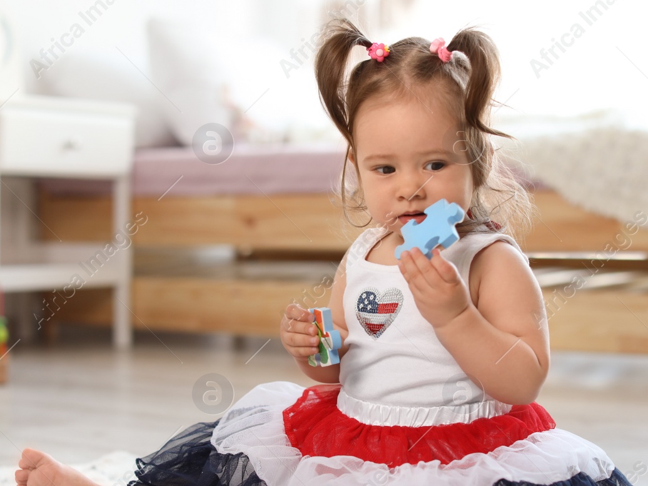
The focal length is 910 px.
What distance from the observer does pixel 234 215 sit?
2.34 m

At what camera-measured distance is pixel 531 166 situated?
1.94 m

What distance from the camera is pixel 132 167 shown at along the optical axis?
2466mm

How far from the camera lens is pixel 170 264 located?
2917mm

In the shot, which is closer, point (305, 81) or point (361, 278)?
point (361, 278)

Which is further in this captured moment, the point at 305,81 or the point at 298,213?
the point at 305,81

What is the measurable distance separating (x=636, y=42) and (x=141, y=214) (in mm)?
1621

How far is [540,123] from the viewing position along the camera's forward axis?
2.30 metres

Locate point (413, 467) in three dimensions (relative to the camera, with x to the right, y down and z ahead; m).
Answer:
(0.08, 0.20, 0.80)

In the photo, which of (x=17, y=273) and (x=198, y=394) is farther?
(x=17, y=273)

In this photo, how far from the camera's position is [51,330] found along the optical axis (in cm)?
262

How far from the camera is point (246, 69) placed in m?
2.66

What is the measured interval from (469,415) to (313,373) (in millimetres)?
184

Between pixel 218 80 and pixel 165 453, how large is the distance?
1.75 metres

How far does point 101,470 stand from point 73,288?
1338 millimetres

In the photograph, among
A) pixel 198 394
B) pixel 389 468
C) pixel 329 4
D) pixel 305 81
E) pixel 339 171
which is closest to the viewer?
pixel 389 468

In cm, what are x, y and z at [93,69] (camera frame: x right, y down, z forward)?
(-63, -47, 252)

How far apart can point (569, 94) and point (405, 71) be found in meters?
2.24

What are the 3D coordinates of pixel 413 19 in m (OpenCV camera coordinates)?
(0.33, -0.82, 3.37)

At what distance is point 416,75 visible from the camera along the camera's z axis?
88cm

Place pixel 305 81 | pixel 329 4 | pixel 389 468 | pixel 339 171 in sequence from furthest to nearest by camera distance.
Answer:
pixel 329 4 → pixel 305 81 → pixel 339 171 → pixel 389 468

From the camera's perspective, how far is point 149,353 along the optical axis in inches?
93.1

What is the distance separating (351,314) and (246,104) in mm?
1752
